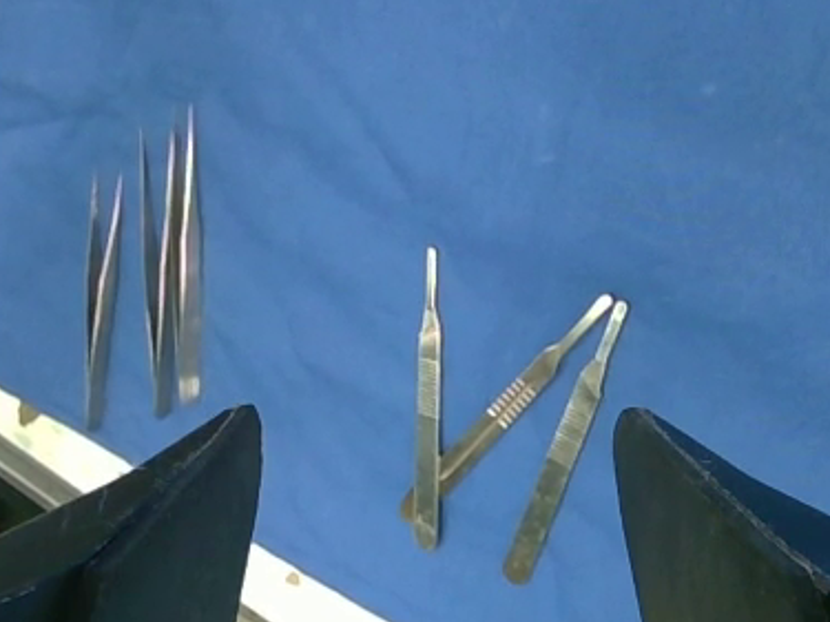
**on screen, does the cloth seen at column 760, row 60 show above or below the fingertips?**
above

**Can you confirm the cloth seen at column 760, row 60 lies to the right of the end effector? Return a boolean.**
true

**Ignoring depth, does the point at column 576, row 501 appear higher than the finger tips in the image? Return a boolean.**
false

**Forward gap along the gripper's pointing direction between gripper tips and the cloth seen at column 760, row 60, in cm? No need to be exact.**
12

